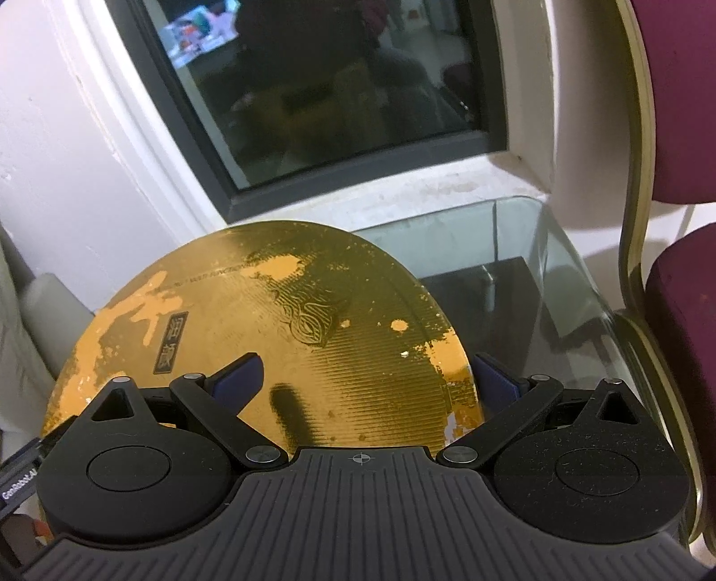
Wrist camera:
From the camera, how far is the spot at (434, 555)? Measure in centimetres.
3.4 cm or so.
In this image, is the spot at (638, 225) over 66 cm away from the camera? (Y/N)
N
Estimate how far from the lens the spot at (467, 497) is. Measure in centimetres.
4.5 cm or so.
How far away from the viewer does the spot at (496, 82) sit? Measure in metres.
0.376 m, roughly.
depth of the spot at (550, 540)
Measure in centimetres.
3.3 cm.
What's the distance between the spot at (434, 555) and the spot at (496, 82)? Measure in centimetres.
My estimate is 50.0 cm.
